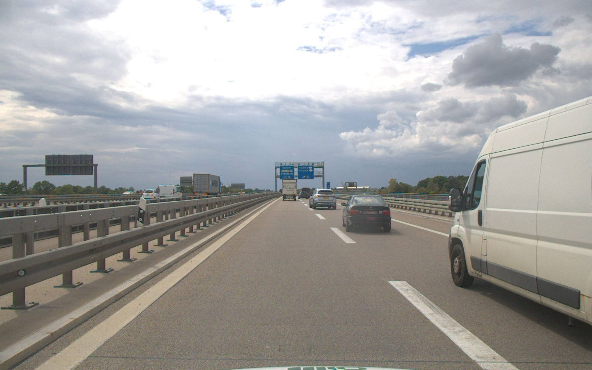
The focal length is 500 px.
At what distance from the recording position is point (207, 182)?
3067 inches

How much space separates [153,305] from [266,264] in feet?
12.6

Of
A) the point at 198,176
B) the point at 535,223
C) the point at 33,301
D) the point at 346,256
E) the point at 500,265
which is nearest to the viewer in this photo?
the point at 535,223

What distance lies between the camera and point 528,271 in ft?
19.1

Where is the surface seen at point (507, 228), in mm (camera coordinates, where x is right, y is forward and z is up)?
(2633, 6323, -557)

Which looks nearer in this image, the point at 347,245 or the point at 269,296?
the point at 269,296

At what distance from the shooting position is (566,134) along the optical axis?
5186 mm

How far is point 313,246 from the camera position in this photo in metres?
13.4

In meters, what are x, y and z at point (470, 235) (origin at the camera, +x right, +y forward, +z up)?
(2.59, 7.61, -0.78)

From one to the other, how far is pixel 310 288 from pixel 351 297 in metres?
0.81

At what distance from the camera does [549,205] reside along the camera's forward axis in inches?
212

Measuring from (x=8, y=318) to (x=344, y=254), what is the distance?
7.78m

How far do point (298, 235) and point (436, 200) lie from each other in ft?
52.0

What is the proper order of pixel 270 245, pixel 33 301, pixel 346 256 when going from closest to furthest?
pixel 33 301
pixel 346 256
pixel 270 245

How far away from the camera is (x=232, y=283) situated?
819 cm

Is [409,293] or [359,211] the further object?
[359,211]

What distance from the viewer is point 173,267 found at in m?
9.69

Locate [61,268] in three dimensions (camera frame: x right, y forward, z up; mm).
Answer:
(-2930, 6105, -1005)

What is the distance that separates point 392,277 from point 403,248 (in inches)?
184

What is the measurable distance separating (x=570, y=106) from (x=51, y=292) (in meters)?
6.93

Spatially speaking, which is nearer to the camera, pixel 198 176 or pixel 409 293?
pixel 409 293

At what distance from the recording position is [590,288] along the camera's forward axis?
4.64 meters

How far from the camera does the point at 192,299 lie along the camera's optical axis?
22.4ft
